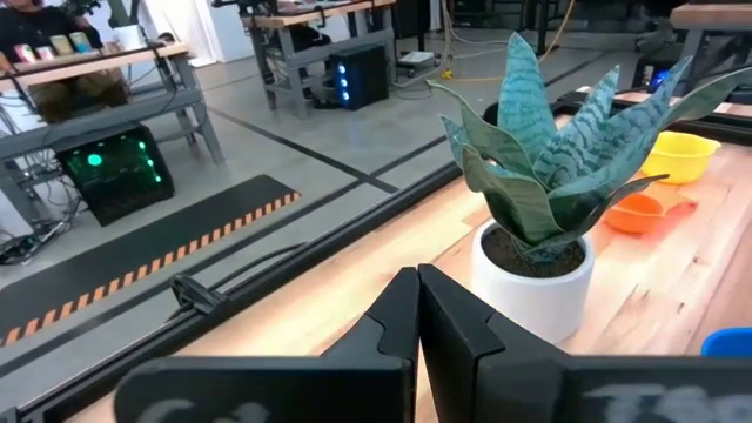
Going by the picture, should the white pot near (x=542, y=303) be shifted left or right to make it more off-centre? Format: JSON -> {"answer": "right"}
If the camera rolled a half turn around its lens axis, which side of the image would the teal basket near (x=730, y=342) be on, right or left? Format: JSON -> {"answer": "left"}
